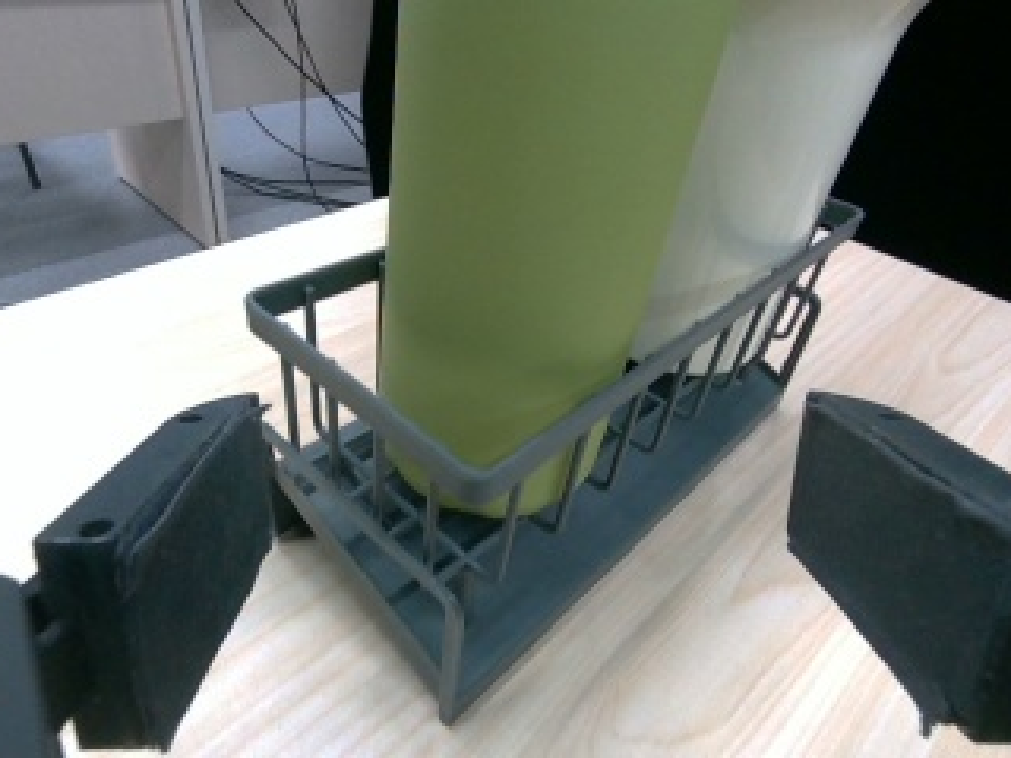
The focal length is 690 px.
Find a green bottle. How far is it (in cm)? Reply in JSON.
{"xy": [554, 90], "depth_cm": 12.6}
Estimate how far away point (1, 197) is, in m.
1.842
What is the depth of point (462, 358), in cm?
16.6
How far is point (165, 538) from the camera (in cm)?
6.9
